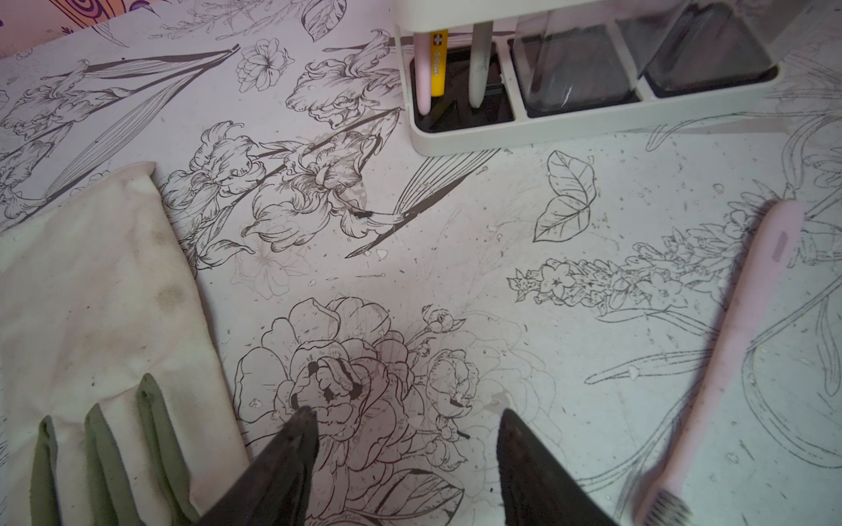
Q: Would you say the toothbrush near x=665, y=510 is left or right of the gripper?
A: Right
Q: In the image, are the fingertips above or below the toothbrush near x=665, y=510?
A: Above
